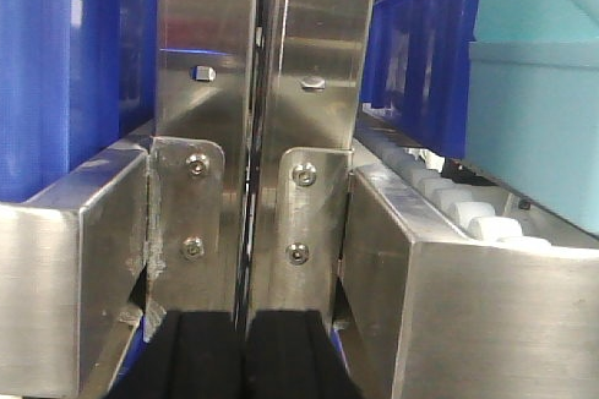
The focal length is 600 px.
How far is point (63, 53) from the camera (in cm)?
25.3
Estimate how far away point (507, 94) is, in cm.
40.8
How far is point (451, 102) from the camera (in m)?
0.521
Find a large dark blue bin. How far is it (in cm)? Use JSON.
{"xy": [415, 75], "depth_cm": 62.3}
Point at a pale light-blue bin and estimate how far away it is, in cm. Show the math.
Position in the image: (553, 118)
Opposite edges: (551, 43), (551, 209)
Span in pixels = 209 - 43 = 166 px
Real span ≈ 9.5 cm
Distance = focal length × real span / span in pixels = 600 × 9.5 / 166 = 34.3 cm
